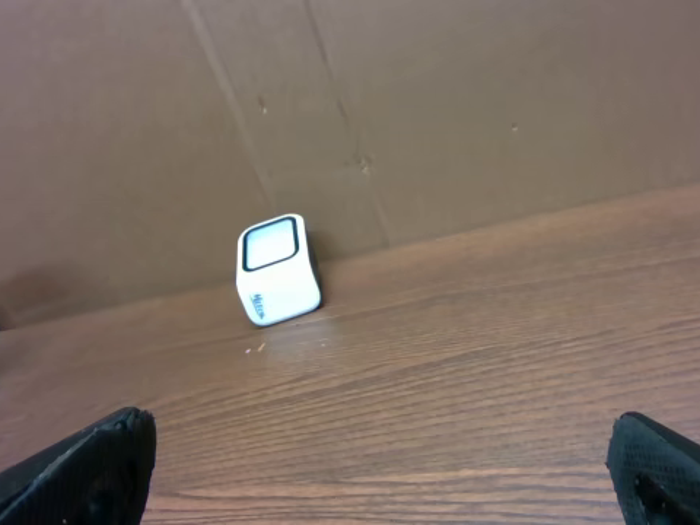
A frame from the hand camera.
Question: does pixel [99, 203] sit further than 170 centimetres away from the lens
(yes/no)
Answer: No.

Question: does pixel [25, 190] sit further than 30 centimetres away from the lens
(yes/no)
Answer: Yes.

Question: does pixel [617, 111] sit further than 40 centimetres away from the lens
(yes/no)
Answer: Yes.

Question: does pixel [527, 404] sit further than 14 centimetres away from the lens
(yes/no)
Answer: Yes.

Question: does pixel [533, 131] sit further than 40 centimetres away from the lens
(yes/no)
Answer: Yes.

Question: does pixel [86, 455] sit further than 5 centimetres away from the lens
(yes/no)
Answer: Yes.

